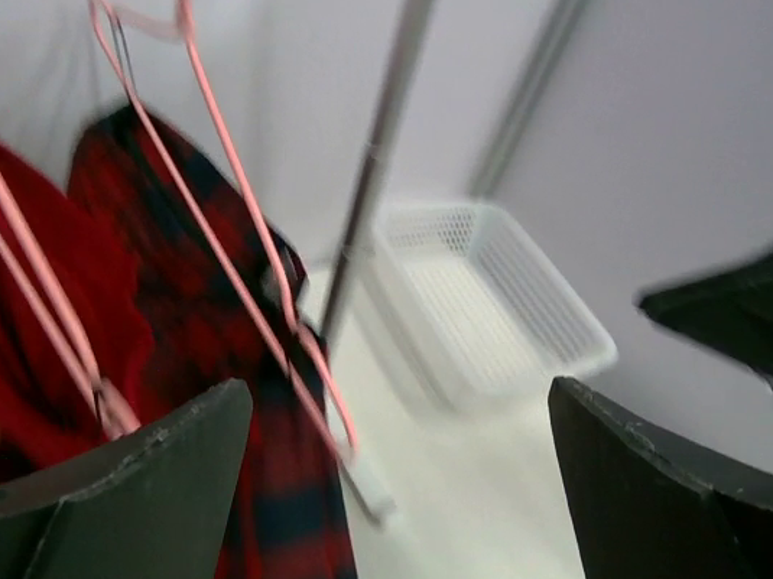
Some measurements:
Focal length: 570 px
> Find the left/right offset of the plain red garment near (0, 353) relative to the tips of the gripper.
Close to 26.8 centimeters left.
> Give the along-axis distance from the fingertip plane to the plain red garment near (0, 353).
Something like 15.1 centimeters.
